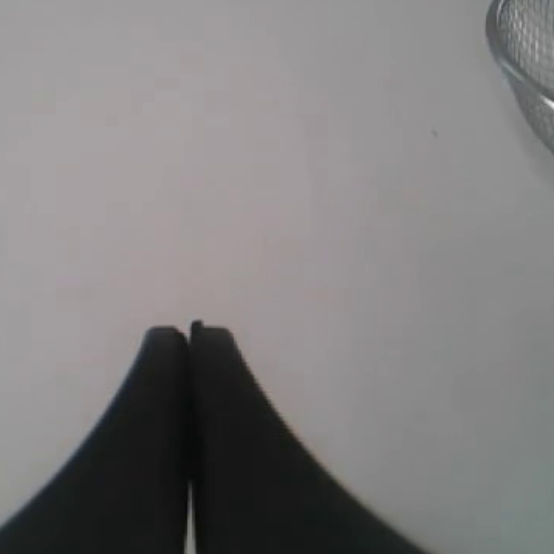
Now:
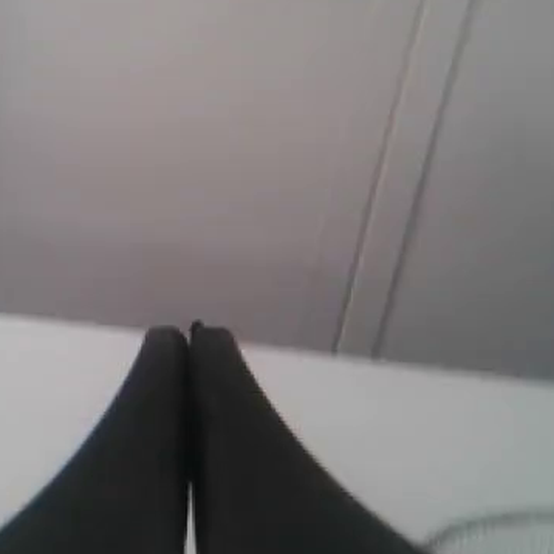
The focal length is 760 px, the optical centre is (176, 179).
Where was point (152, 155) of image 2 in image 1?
out of view
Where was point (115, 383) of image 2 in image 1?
out of view
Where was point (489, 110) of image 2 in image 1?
out of view
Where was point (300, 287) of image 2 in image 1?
out of view
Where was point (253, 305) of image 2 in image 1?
out of view
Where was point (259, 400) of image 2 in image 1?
on the gripper
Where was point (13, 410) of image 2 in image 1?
out of view
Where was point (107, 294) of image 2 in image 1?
out of view
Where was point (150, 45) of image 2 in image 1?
out of view
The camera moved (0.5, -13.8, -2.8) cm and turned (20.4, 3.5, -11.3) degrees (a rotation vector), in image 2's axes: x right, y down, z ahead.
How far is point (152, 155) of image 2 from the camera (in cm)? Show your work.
Match in image 1: out of view, so can't triangulate
Depth by eye ≈ 97.5 cm
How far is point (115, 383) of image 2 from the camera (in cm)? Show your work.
Match in image 1: out of view, so can't triangulate
Depth by eye ≈ 66.4 cm
